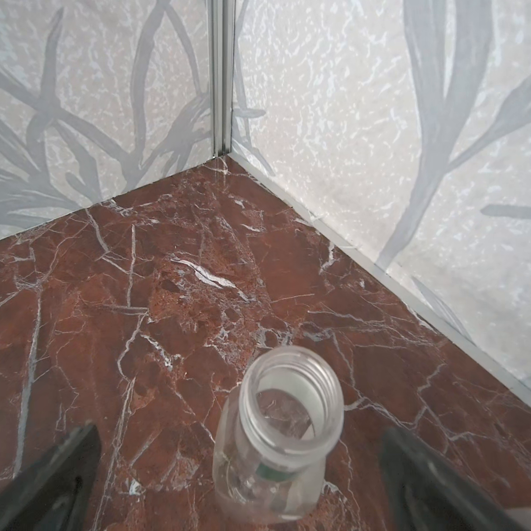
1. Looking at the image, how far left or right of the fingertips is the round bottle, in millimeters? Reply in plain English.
Measured left/right from the fingertips, the round bottle sits 16 millimetres right.
